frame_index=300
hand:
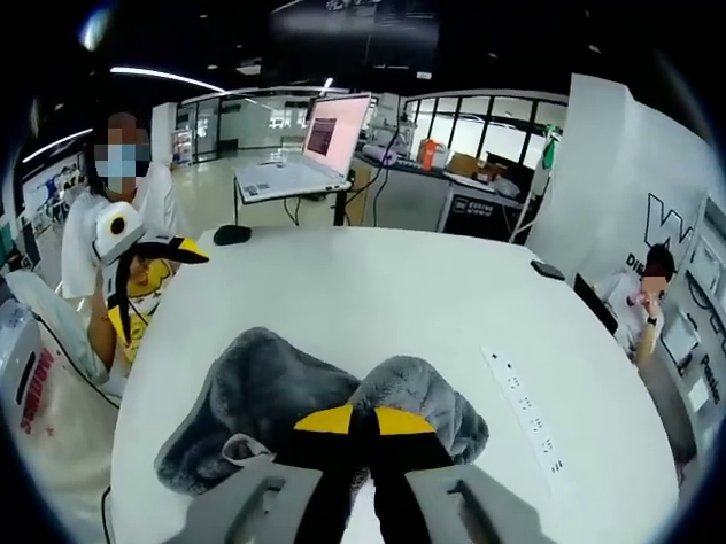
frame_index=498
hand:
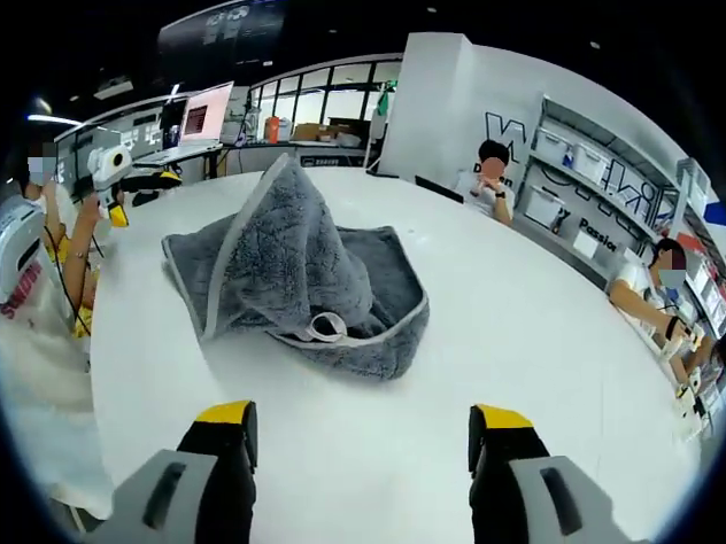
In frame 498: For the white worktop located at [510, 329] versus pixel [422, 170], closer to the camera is the white worktop located at [510, 329].
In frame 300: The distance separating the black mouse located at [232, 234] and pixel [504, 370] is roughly 64.3 cm.
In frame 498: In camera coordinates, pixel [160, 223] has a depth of 39.0 cm.
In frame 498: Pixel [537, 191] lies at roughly 161.6 cm from the camera.
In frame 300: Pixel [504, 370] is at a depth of 33.1 cm.
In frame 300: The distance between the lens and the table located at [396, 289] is 47.1 cm.
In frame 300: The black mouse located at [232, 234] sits 52.6 cm from the camera.
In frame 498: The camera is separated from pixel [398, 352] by 19.9 cm.
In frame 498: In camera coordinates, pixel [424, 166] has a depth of 269.5 cm.
